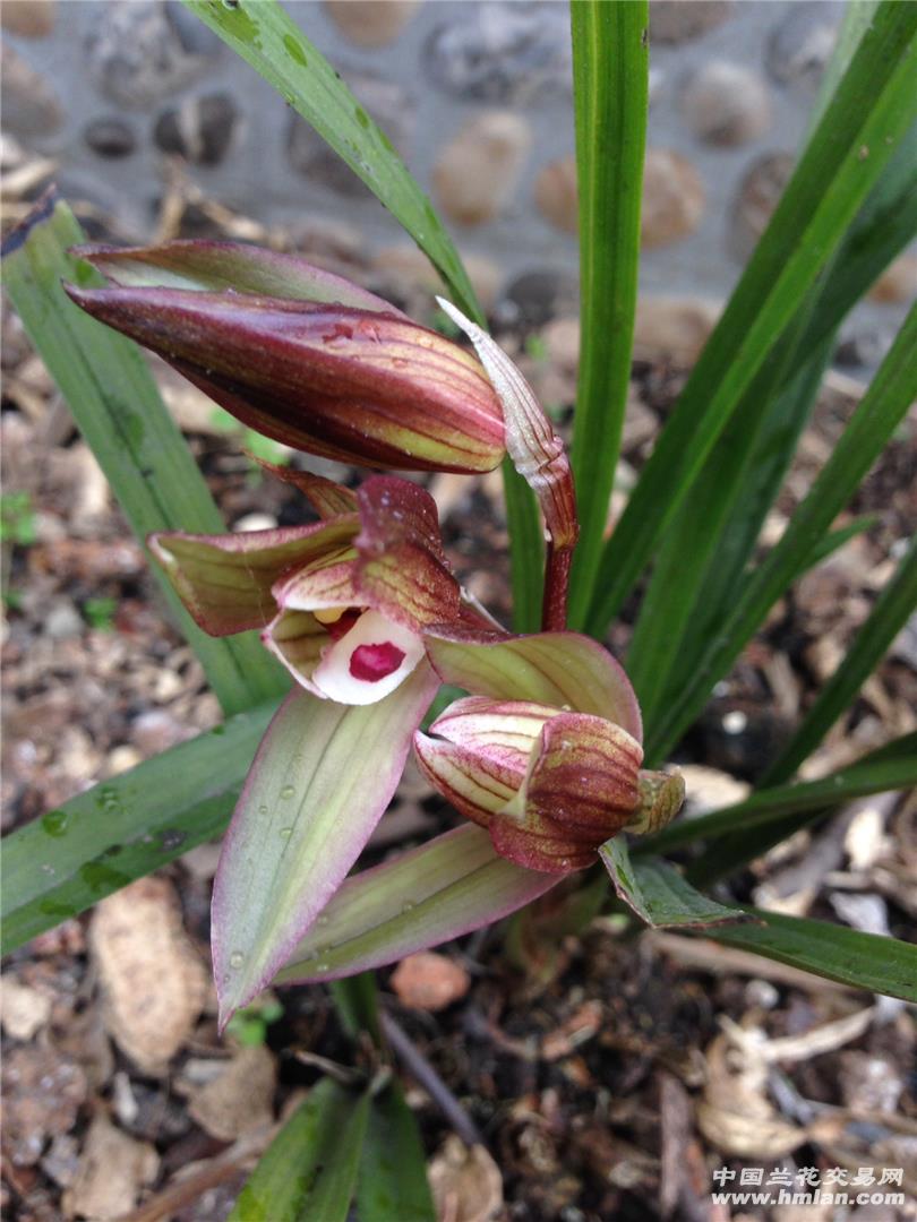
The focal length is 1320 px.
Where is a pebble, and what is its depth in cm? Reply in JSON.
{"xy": [482, 166], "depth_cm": 43.5}
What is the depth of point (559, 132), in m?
0.425
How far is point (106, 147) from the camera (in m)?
0.464
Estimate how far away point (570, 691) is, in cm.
19.2
